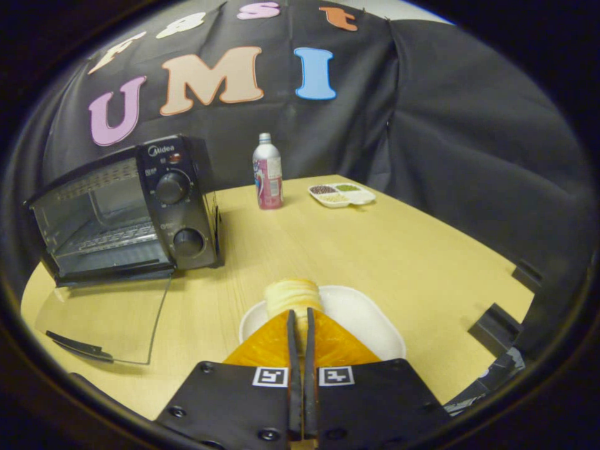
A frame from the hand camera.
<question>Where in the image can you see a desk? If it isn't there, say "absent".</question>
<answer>397,262</answer>
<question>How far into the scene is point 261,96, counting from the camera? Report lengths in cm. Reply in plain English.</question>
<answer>The range from the camera to point 261,96 is 55.5 centimeters.</answer>
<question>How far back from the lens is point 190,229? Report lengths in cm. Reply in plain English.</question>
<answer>The camera sees point 190,229 at a depth of 22.2 centimeters.</answer>
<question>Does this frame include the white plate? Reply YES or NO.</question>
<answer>YES</answer>
